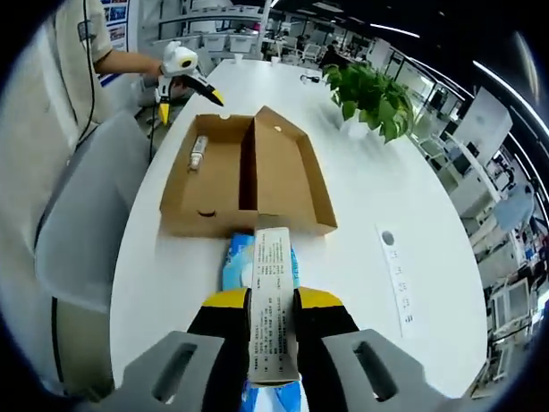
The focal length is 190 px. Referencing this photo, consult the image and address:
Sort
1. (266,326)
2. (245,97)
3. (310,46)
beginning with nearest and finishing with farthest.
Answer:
(266,326) → (245,97) → (310,46)

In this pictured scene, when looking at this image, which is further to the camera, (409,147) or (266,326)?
(409,147)

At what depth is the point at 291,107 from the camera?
0.712 m

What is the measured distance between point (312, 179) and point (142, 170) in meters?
0.442

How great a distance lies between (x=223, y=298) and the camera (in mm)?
90

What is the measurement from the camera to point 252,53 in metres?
1.704

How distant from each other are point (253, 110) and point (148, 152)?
15.91 inches

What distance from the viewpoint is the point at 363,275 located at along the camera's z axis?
33.6 cm

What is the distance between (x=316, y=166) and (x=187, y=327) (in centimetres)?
42.3

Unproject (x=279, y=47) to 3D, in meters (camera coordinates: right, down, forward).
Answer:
(0.152, -4.505, 3.962)

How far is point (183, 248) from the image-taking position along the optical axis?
1.003 feet

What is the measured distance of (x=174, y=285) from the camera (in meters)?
0.264

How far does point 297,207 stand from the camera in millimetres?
352

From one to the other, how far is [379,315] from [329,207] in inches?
9.89

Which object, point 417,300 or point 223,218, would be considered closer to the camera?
point 223,218

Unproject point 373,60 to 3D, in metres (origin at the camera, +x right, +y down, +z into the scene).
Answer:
(3.169, -4.651, 4.033)

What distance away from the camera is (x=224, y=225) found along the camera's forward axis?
0.965 ft
